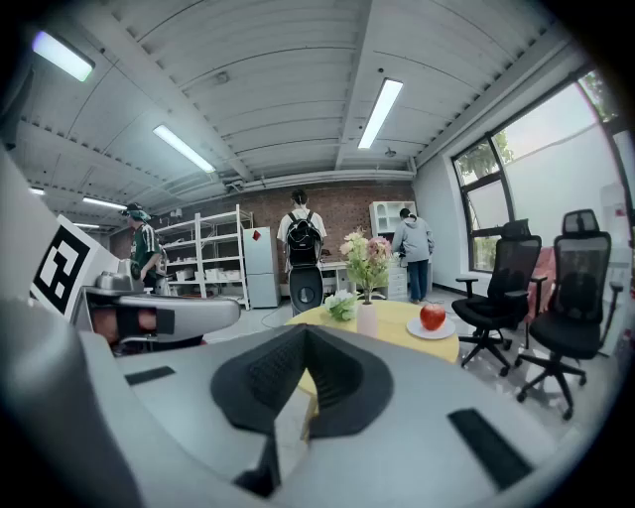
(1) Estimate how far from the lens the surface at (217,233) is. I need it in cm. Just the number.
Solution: 315.8
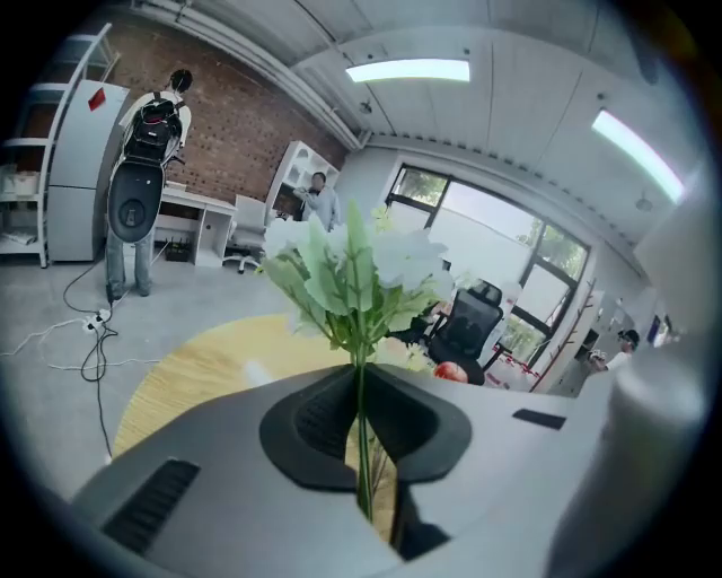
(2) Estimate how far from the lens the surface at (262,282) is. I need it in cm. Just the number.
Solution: 184.7
